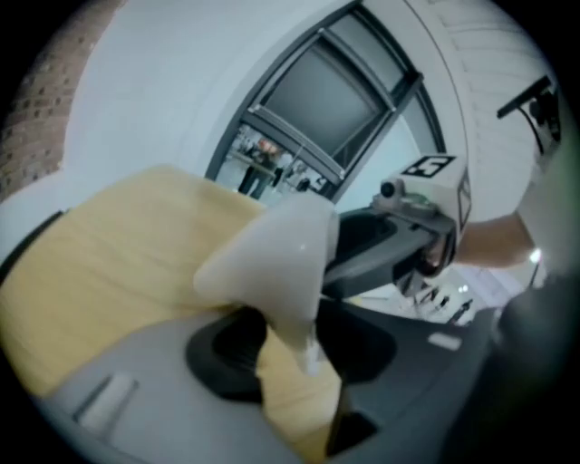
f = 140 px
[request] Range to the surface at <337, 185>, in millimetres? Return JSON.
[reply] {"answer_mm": 1086}
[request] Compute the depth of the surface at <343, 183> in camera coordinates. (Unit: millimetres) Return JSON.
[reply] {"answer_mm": 1062}
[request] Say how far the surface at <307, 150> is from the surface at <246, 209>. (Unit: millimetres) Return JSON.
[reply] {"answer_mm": 754}
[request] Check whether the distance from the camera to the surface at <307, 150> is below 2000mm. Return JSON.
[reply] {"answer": true}
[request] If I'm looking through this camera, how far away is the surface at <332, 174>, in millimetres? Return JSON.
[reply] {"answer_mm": 1016}
